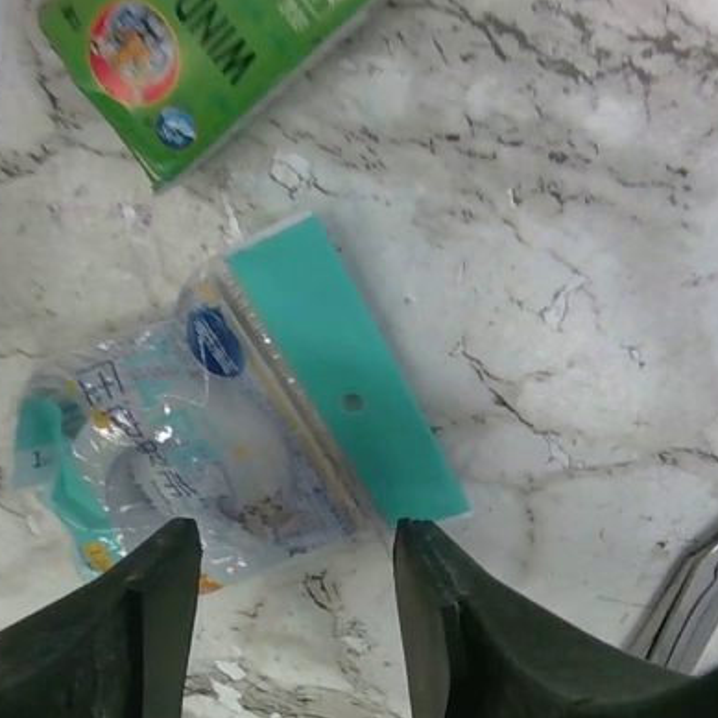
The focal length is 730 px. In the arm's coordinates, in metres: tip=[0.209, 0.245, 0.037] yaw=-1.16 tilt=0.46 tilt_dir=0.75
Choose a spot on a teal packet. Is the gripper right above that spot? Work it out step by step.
Teal packet: pixel (259, 416)
Where the gripper would land: (310, 493)
Offset right in the picture: about -0.010 m
Offset up in the picture: about 0.020 m
Picture right, in the arm's axes = (cos(yaw), sin(yaw)) = (cos(-1.16), sin(-1.16)) = (0.399, -0.917)
Picture up, in the arm's axes = (-sin(yaw), cos(yaw)) = (0.917, 0.399)
Move = offset right * picture right + offset up * picture up = -0.010 * (0.399, -0.917) + 0.020 * (0.917, 0.399) = (0.014, 0.017) m
Goal = tip + move = (0.209, 0.245) + (0.014, 0.017) = (0.223, 0.262) m
Length of the move = sqrt(0.014^2 + 0.017^2) = 0.022 m
Lined up (within 0.02 m)? 0.022 >= 0.02, so no
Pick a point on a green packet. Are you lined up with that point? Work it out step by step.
Green packet: pixel (172, 69)
Where the gripper would land: (310, 493)
Offset right in the picture: about -0.018 m
Offset up in the picture: about 0.085 m
Picture right, in the arm's axes = (cos(yaw), sin(yaw)) = (cos(-1.16), sin(-1.16)) = (0.399, -0.917)
Picture up, in the arm's axes = (-sin(yaw), cos(yaw)) = (0.917, 0.399)
Move = offset right * picture right + offset up * picture up = -0.018 * (0.399, -0.917) + 0.085 * (0.917, 0.399) = (0.071, 0.050) m
Goal = tip + move = (0.209, 0.245) + (0.071, 0.050) = (0.280, 0.295) m
Length of the move = sqrt(0.071^2 + 0.050^2) = 0.087 m
Lined up (within 0.02 m)? 0.087 >= 0.02, so no
